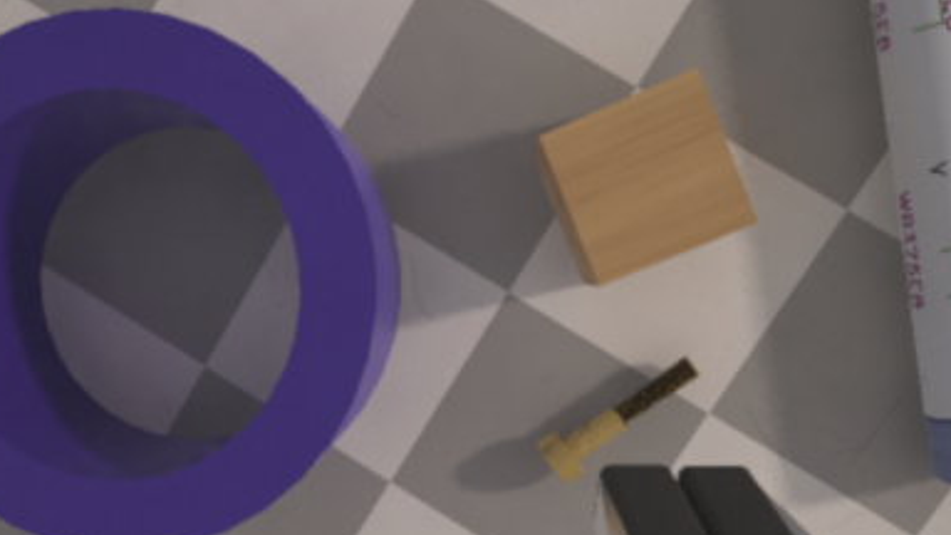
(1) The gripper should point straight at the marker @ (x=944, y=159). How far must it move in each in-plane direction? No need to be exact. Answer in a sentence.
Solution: For the TCP to aim directly at the marker @ (x=944, y=159), the required in-plane correction is 7cm right and 3cm up.
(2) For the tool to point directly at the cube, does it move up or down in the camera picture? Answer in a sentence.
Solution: To point right at the cube, the image-frame shift for the gripper is up.
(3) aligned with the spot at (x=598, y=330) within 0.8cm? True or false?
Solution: false
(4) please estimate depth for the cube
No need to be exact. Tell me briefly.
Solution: From the lens, the cube is about 18cm away.
